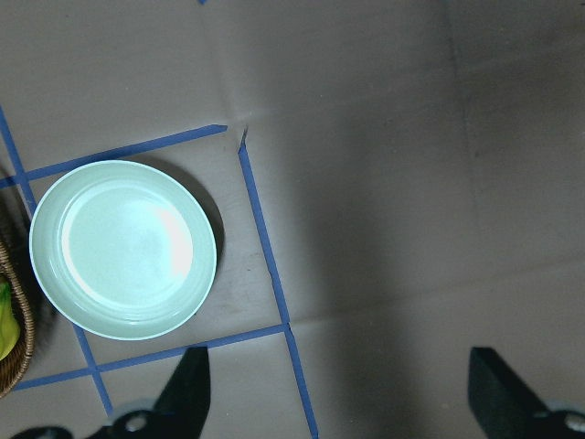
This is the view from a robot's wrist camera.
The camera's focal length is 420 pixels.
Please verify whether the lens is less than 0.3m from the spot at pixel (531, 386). No
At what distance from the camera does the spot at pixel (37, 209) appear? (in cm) ~43.9cm
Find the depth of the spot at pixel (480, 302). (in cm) ~49.0cm
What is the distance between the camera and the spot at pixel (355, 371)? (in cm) ~50.6cm
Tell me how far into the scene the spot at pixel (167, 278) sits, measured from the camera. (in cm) ~47.8cm
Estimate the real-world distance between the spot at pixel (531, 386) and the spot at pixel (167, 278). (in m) ~0.453m
